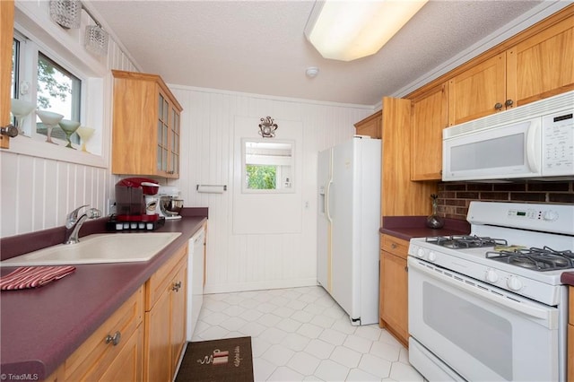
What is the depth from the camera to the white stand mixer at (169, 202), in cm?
243.8
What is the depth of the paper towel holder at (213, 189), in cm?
280.7
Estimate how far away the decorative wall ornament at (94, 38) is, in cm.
155.1
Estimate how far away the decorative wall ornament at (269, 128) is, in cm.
298.6
